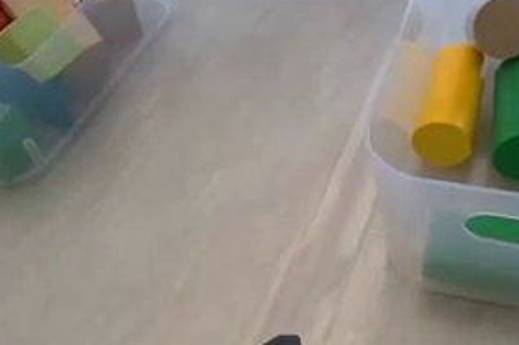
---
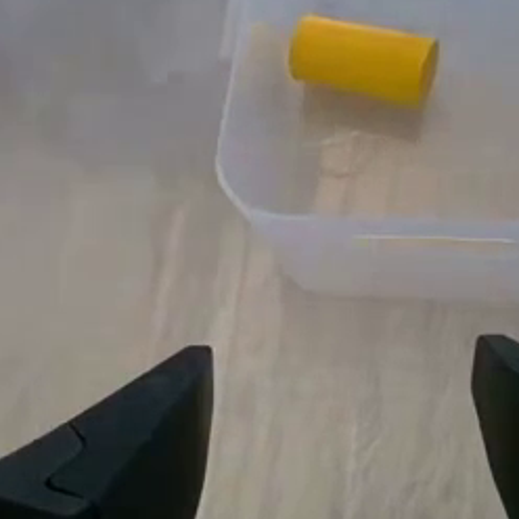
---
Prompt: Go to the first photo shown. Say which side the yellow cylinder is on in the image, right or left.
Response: right

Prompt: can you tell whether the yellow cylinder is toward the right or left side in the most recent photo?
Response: right

